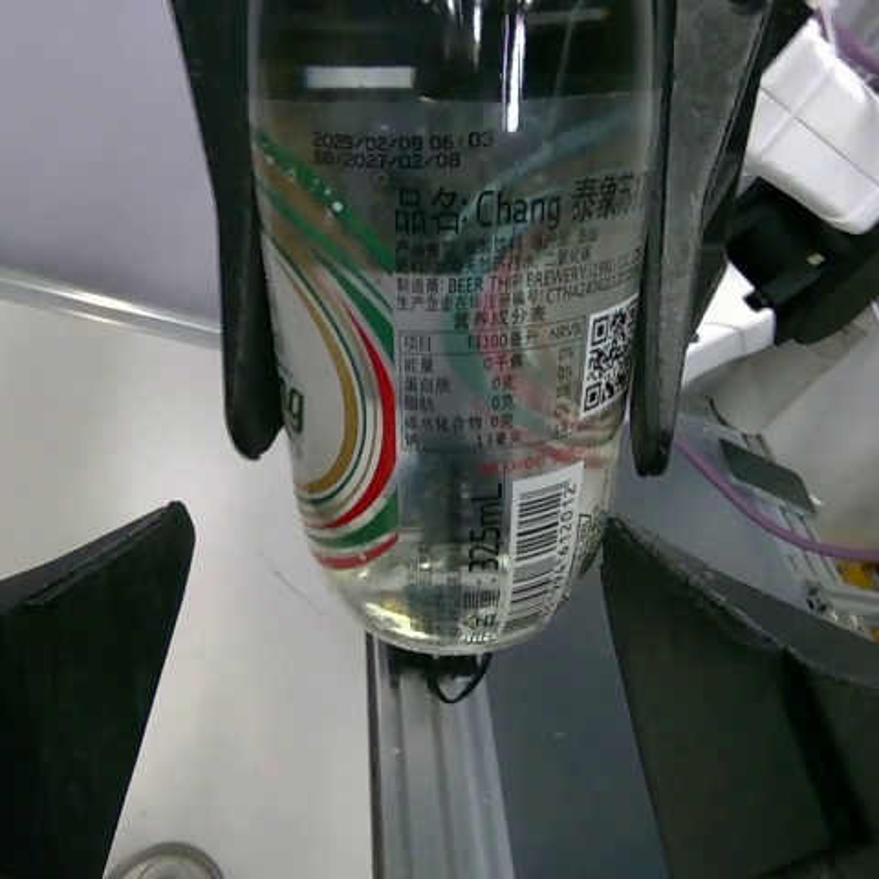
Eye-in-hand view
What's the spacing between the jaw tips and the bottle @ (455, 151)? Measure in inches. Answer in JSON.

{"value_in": 3.2}

